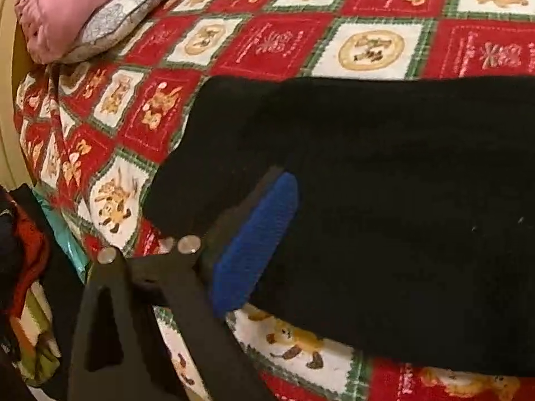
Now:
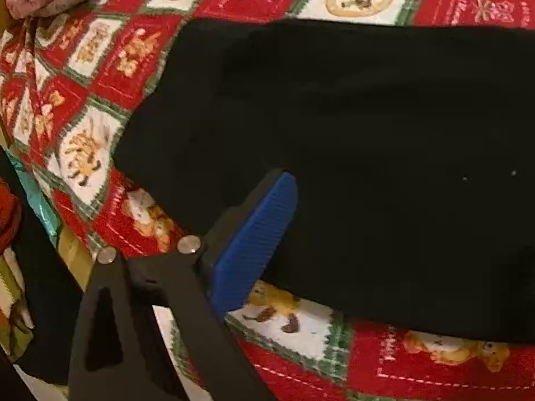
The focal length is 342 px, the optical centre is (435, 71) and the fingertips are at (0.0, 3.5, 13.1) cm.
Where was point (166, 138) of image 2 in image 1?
[193, 192]
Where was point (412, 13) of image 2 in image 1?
[422, 63]
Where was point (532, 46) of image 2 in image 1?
out of view
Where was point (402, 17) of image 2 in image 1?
[412, 69]
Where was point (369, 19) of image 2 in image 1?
[380, 73]
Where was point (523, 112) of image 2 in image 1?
[529, 160]
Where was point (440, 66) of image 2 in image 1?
[448, 119]
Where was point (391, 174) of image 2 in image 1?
[404, 225]
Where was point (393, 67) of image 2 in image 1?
[404, 122]
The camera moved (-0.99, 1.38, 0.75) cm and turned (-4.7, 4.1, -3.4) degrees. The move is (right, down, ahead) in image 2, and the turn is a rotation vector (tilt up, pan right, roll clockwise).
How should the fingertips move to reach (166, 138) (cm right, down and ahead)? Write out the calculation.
Same point in image 1: (193, 192)
Lens distortion: too large to triangulate
Estimated depth: about 15.0 cm
Right of the camera: about -15.6 cm
Down from the camera: about 3.9 cm
Offset = (right, down, depth) - fingertips = (-15.6, 3.9, 15.0) - (0.0, 3.5, 13.1) = (-15.6, 0.4, 1.9) cm
Between the fingers? no
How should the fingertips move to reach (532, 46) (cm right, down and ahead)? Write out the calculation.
Same point in image 1: out of view, so can't triangulate
Estimated depth: about 18.3 cm
Right of the camera: about 5.4 cm
Down from the camera: about -1.4 cm
Offset = (right, down, depth) - fingertips = (5.4, -1.4, 18.3) - (0.0, 3.5, 13.1) = (5.4, -4.9, 5.2) cm
Between the fingers? no
